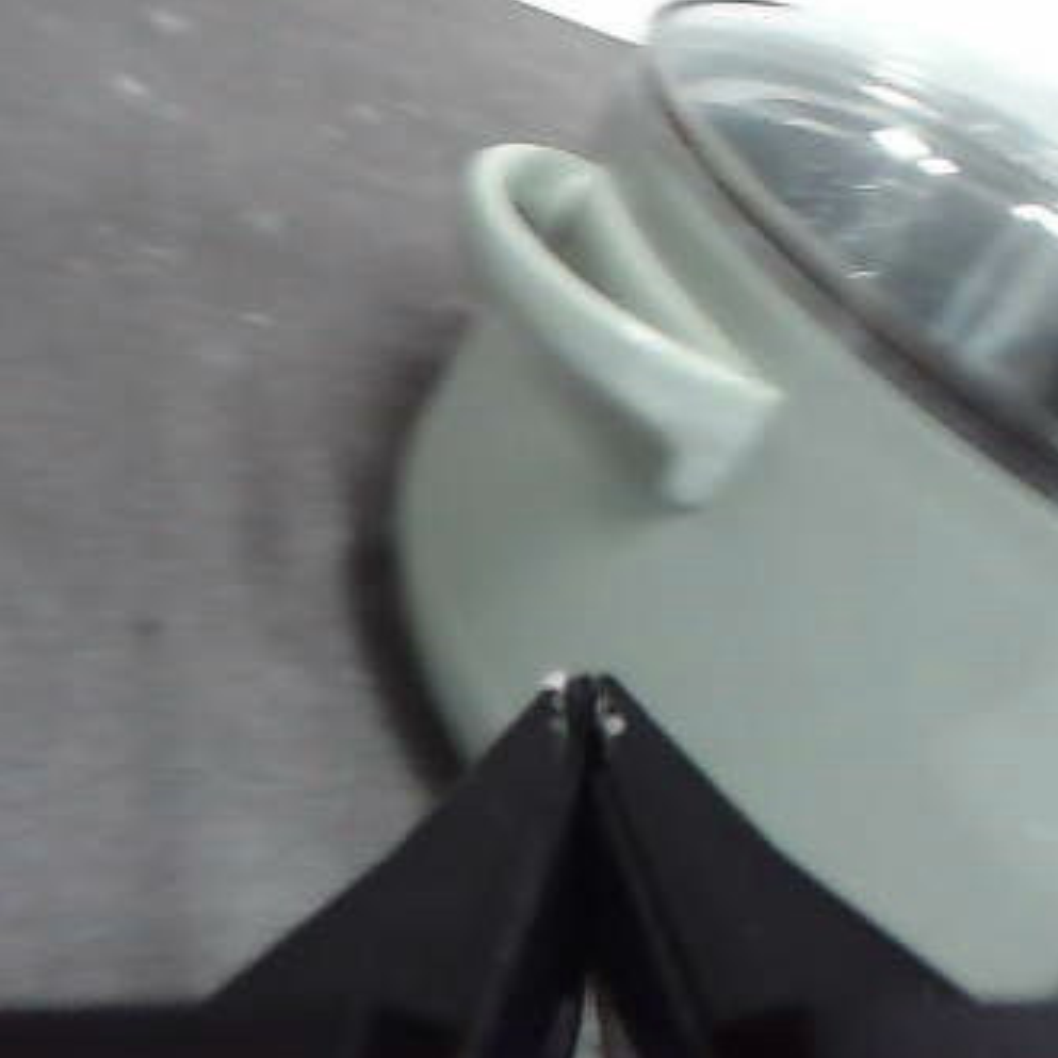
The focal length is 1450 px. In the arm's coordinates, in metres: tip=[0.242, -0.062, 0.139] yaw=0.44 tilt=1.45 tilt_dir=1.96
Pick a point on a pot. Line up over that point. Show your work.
Pot: at (954, 423)
Spot straight below the gripper: below the picture
Offset right in the picture ≈ 0.054 m
Offset up in the picture ≈ 0.081 m
Picture right, in the arm's axes = (cos(yaw), sin(yaw)) = (cos(0.44), sin(0.44)) = (0.905, 0.426)
Picture up, in the arm's axes = (-sin(yaw), cos(yaw)) = (-0.426, 0.905)
Move = offset right × picture right + offset up × picture up = 0.054 × (0.905, 0.426) + 0.081 × (-0.426, 0.905) = (0.014, 0.096) m
New position = tip + move = (0.242, -0.062) + (0.014, 0.096) = (0.256, 0.034) m
Length of the move = √(0.014² + 0.096²) = 0.097 m
Already lined up (within 0.02 m)? 0.097 ≥ 0.02, so no
